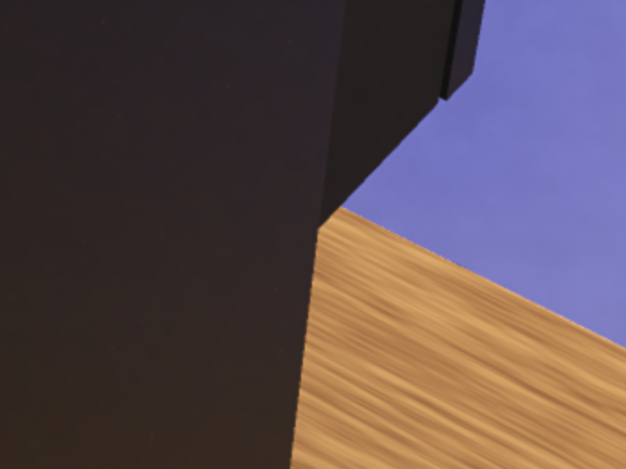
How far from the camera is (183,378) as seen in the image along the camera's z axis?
479 millimetres

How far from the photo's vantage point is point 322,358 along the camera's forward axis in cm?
85.3

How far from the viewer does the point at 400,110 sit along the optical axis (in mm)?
586

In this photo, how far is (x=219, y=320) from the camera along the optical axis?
0.481 metres

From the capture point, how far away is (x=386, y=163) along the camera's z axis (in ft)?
5.766
